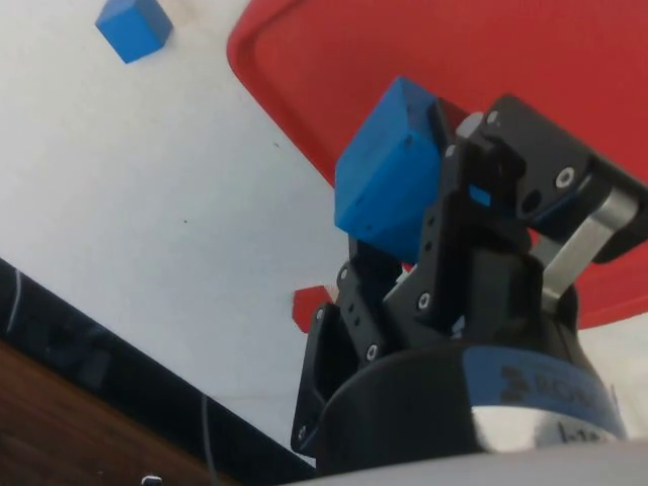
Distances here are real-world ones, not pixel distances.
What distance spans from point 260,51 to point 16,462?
2.793 feet

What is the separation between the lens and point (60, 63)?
0.405 metres

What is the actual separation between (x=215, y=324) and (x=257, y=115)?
25.6cm

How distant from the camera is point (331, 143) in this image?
0.434 m

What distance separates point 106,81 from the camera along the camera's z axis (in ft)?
1.355

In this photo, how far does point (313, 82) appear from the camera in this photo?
0.399 metres

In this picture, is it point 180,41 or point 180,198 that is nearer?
point 180,41

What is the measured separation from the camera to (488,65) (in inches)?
15.08

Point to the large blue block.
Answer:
(390,172)

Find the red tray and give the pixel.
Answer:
(567,60)

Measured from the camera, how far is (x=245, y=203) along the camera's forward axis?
48.5cm

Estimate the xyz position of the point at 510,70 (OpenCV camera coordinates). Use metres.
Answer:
(0.114, -0.114, 0.384)

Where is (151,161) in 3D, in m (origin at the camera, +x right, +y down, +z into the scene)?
(-0.130, -0.069, 0.461)

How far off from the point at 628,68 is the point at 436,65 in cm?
11.6

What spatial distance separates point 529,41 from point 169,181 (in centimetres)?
27.2

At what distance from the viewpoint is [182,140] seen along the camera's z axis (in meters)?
0.444

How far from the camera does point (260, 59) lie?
38.9 cm

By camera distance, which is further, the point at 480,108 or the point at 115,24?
the point at 480,108

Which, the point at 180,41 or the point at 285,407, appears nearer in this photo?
the point at 180,41
